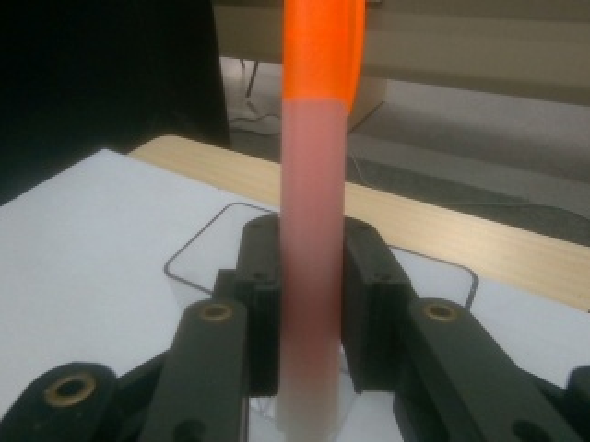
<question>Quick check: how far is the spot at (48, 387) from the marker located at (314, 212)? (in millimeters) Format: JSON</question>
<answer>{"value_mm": 56}</answer>
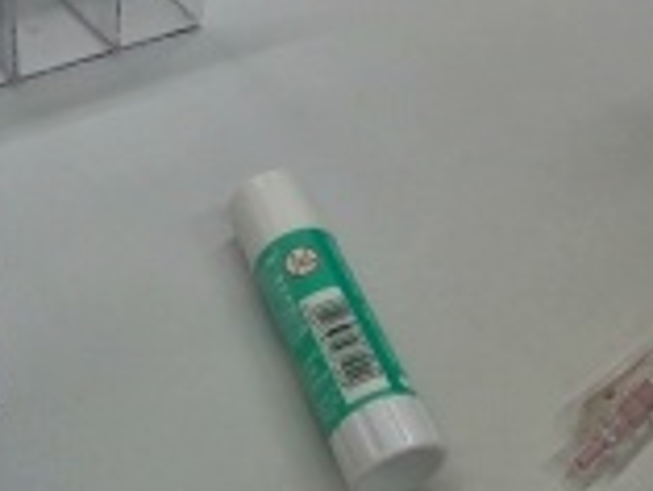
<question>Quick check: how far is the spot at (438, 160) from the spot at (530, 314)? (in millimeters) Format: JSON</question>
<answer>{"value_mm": 72}</answer>
